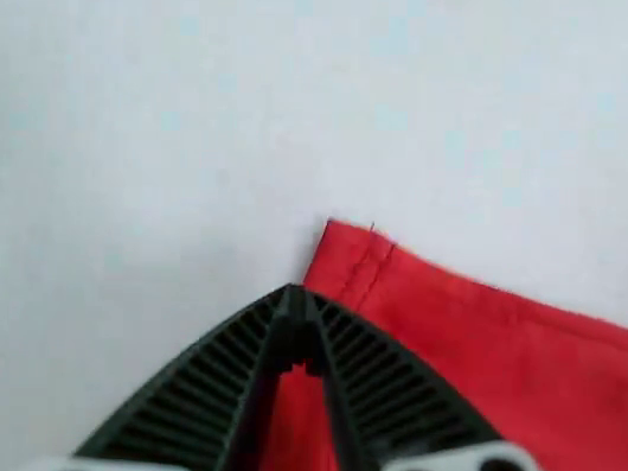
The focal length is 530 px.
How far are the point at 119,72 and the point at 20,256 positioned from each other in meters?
0.066

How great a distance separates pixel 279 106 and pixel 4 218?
0.092 m

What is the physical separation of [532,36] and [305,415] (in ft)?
0.470

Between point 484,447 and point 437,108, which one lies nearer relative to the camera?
point 484,447

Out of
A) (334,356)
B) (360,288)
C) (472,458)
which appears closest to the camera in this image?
(472,458)

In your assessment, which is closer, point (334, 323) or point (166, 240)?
point (334, 323)

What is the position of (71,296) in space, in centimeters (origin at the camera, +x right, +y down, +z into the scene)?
(-7.1, 1.8, 16.1)

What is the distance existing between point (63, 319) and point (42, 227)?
0.030 meters

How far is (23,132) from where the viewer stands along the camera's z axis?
0.574 ft

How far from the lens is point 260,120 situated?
0.174m

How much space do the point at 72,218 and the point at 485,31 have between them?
148mm

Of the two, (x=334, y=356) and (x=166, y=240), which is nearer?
(x=334, y=356)

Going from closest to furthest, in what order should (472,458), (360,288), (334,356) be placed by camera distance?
1. (472,458)
2. (334,356)
3. (360,288)

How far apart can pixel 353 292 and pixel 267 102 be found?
0.069 meters

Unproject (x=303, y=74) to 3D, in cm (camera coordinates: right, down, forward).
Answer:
(-0.3, -5.4, 17.7)

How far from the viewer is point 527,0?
183mm

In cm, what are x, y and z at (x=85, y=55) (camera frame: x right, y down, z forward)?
(-7.6, -6.0, 18.1)

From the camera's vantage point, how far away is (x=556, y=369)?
15.0cm

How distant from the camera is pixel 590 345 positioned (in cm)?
15.1

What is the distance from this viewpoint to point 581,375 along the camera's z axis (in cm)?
15.0

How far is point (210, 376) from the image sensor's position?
3.91 inches

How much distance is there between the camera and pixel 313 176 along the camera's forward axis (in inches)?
6.63

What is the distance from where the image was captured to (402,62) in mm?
177
